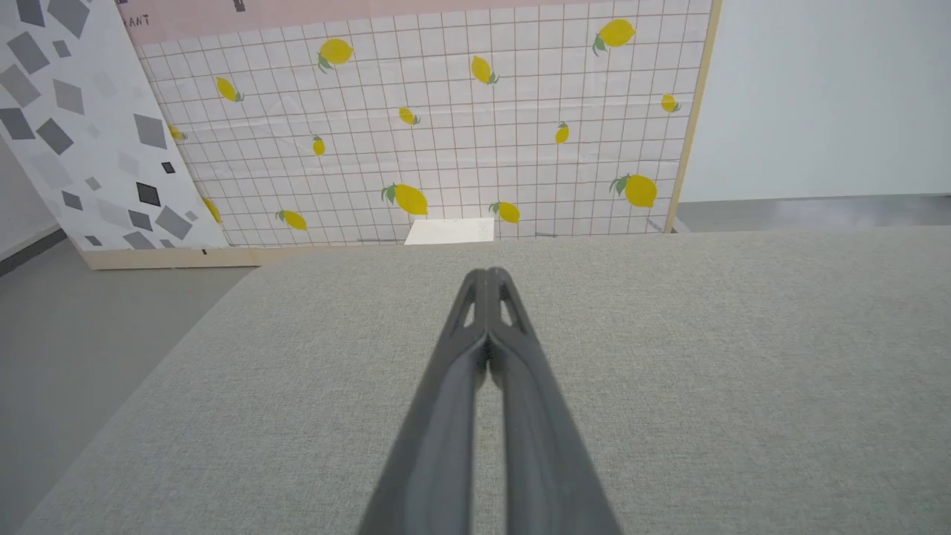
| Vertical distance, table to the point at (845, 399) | 0.00 m |
